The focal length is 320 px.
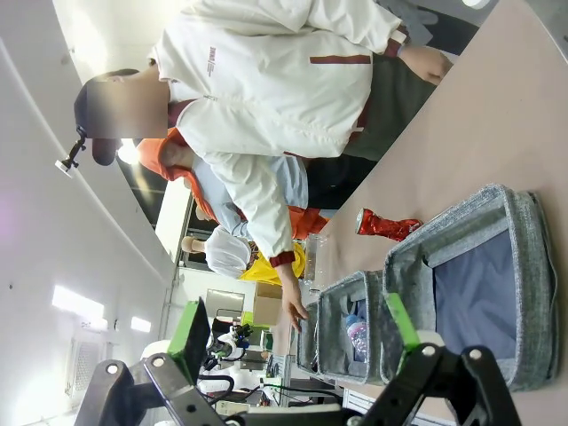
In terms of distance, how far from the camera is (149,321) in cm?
431.5

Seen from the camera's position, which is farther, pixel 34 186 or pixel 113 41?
pixel 113 41

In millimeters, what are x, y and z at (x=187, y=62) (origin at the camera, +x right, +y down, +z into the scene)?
(-221, -359, 652)

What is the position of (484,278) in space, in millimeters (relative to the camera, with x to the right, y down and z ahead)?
(268, 79, 368)

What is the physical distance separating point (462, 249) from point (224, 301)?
4854mm

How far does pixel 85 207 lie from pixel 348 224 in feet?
8.179

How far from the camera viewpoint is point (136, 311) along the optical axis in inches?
149.55

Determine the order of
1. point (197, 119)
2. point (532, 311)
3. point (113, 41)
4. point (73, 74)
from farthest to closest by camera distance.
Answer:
point (113, 41)
point (73, 74)
point (197, 119)
point (532, 311)

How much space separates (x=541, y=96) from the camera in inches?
11.30

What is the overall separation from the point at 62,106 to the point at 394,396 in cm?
265.7

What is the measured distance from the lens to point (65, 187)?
213.9cm

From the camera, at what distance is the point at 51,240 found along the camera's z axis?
198.4 cm

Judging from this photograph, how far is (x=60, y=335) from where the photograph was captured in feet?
6.692

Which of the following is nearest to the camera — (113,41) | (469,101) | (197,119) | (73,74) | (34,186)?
(469,101)

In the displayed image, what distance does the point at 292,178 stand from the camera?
4.532 ft

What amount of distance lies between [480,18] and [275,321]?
108.85 inches

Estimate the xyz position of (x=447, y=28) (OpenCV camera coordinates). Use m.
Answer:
(0.748, -0.874, 1.152)

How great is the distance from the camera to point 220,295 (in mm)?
4970

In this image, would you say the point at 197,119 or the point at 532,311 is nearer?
the point at 532,311

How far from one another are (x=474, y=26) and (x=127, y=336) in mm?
4361

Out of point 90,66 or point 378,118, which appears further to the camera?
point 90,66

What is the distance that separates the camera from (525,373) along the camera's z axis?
0.702 ft

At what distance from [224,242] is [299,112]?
1.955m
